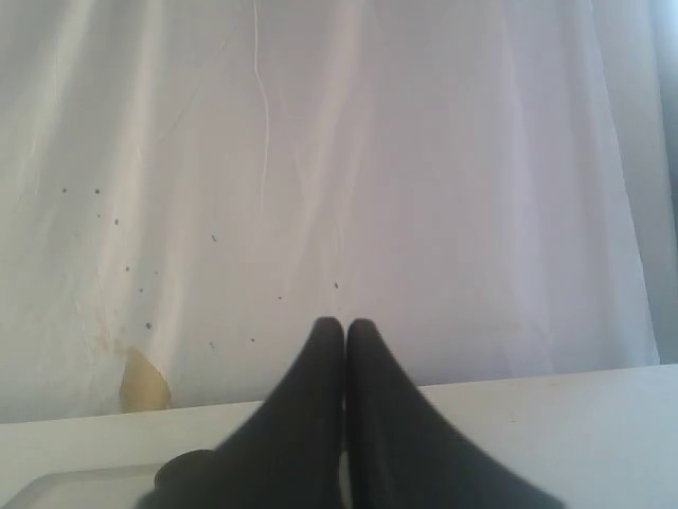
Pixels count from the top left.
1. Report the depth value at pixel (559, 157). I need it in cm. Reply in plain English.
Roughly 73.8 centimeters.
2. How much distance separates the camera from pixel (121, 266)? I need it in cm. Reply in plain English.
Estimated at 90.3 centimeters.
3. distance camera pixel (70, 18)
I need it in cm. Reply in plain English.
Maybe 84.7 centimeters.
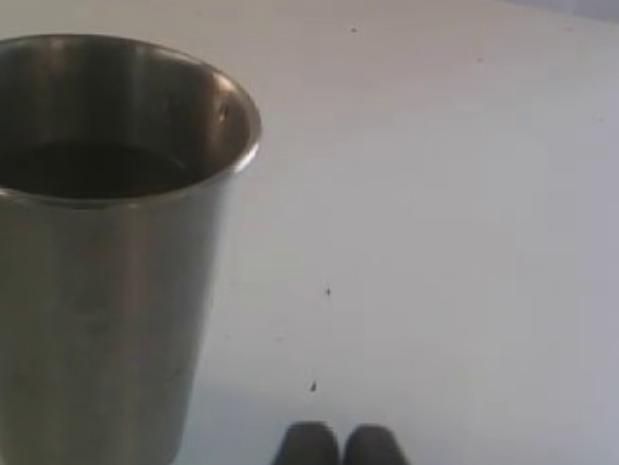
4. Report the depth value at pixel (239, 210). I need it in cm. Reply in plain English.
Roughly 43.9 centimeters.
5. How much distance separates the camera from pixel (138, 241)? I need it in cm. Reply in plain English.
Estimated at 22.5 centimeters.
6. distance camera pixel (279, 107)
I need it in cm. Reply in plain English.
Maybe 52.8 centimeters.
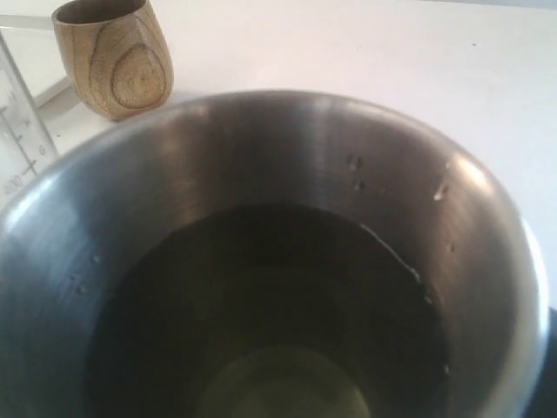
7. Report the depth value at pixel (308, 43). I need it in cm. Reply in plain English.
Roughly 43.0 centimeters.
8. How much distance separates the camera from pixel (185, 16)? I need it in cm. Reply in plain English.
Estimated at 52.3 centimeters.
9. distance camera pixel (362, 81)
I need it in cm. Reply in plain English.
Maybe 35.6 centimeters.
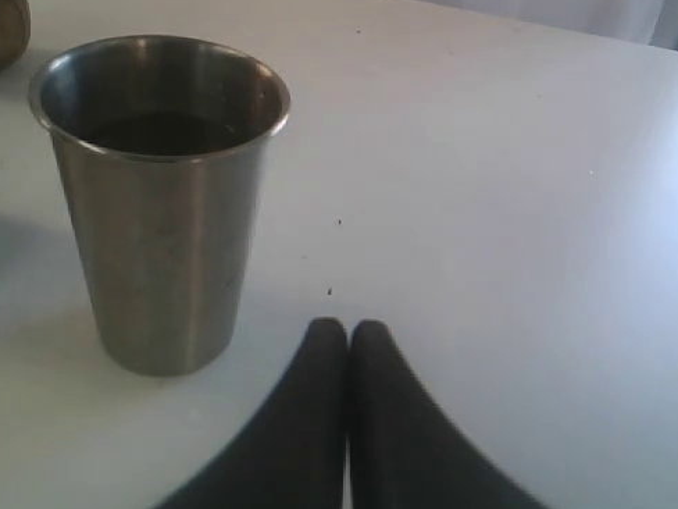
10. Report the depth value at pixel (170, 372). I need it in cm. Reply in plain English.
Roughly 29.7 centimeters.
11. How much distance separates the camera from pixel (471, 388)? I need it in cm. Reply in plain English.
Estimated at 31.6 centimeters.
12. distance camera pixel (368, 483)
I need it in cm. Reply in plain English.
Maybe 7.5 centimeters.
